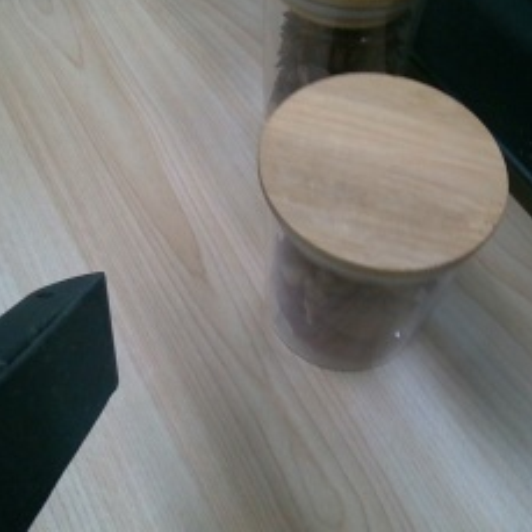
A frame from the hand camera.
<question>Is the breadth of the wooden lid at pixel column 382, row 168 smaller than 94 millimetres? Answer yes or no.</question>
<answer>Yes.</answer>
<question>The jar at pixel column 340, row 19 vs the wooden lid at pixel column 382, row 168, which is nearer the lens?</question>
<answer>The wooden lid.</answer>
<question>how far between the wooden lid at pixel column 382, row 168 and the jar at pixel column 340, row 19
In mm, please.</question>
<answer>Around 74 millimetres.</answer>
